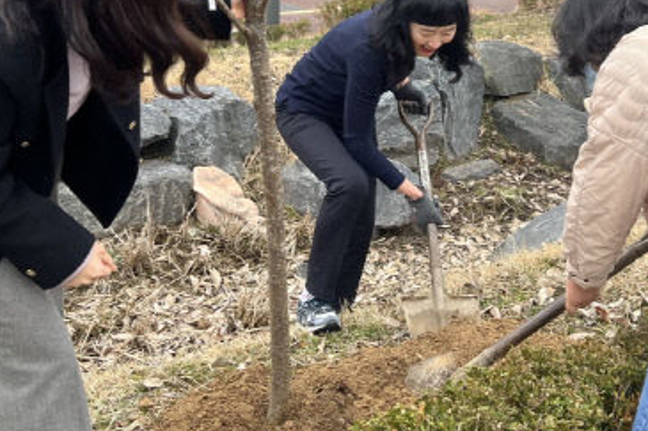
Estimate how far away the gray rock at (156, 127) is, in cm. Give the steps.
Opposite edges: (154, 103), (154, 157)
True span ≈ 31.1 cm
Apparent span = 157 - 103 = 54 px
Focal length ≈ 960 px
Distance = focal length × true span / apparent span = 960 × 31.1 / 54 = 552.9 cm
